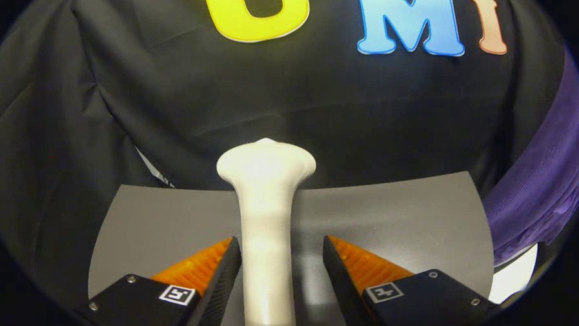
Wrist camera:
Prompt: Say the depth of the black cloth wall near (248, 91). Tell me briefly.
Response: 612 mm from the camera.

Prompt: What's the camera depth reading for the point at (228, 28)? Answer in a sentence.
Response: It's 473 mm away.

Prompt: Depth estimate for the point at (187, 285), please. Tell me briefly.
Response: Estimated at 76 mm.

